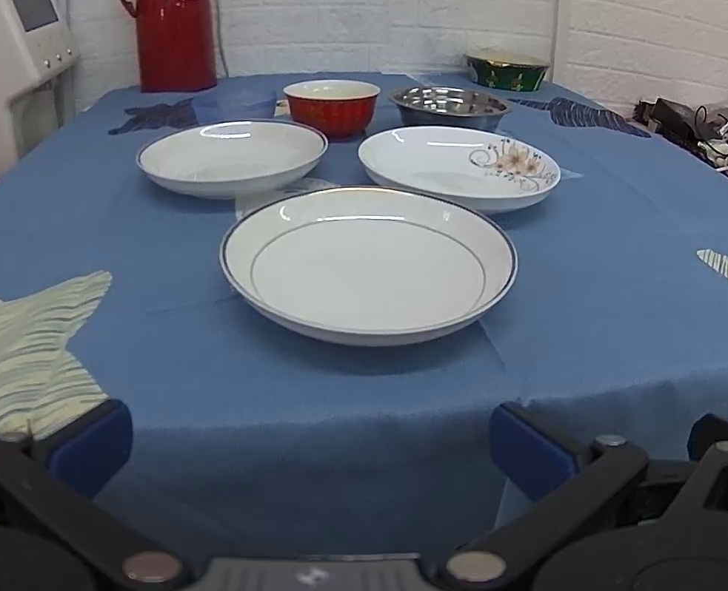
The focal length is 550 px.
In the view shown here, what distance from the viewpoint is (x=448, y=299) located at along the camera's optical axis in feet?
1.056

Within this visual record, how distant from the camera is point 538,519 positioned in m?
0.073

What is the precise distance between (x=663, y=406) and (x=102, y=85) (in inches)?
40.58

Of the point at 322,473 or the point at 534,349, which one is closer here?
the point at 322,473

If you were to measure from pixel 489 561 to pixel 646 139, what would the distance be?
2.549 ft

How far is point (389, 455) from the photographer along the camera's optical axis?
257 millimetres

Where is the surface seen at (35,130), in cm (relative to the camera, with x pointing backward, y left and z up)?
(-81.7, 57.4, 28.9)

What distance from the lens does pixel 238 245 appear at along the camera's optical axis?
33.8 cm

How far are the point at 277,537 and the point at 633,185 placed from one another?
48.1cm

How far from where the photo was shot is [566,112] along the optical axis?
0.788 metres

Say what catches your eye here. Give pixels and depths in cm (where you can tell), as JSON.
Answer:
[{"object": "red bowl", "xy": [332, 106], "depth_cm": 55.3}, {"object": "blue lid", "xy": [235, 104]}, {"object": "tabletop", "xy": [597, 284], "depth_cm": 35.7}, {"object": "steel bowl", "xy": [450, 108]}]

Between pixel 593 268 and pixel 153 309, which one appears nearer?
pixel 153 309

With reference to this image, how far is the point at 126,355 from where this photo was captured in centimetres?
27.8

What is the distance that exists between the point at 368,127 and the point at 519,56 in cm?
51.3

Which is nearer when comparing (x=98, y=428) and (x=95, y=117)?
(x=98, y=428)

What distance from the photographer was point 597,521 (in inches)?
2.98

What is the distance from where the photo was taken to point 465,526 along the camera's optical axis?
0.290m

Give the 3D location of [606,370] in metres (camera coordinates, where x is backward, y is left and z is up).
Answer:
(-0.282, -0.134, -0.042)
